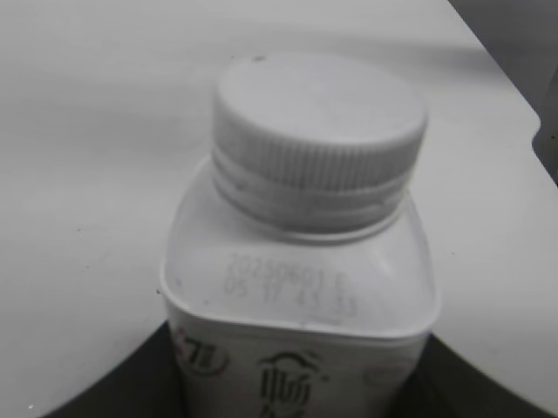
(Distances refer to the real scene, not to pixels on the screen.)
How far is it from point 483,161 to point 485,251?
0.082 meters

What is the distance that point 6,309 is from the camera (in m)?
0.148

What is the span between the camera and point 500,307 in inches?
7.35

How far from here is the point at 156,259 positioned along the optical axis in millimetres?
173

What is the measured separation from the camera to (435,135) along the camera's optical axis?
286 millimetres

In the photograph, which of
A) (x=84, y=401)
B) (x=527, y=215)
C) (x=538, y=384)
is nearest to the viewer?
(x=84, y=401)

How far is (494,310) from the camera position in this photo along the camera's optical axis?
0.607 ft

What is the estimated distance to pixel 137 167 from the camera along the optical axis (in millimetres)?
214

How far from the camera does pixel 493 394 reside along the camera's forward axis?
0.232ft

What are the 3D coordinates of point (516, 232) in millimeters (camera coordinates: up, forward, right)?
(-18, 225, 123)

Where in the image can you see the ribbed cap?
[322, 131]

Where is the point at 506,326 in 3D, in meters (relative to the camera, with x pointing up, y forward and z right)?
(-0.054, 0.180, 0.093)

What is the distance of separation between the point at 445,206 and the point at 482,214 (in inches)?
0.81

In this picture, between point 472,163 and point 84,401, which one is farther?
point 472,163

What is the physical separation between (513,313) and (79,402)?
0.176 meters

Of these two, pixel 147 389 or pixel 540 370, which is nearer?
pixel 147 389

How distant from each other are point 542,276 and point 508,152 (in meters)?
0.106

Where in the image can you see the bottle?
(301, 340)

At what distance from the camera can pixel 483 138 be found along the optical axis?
0.292m
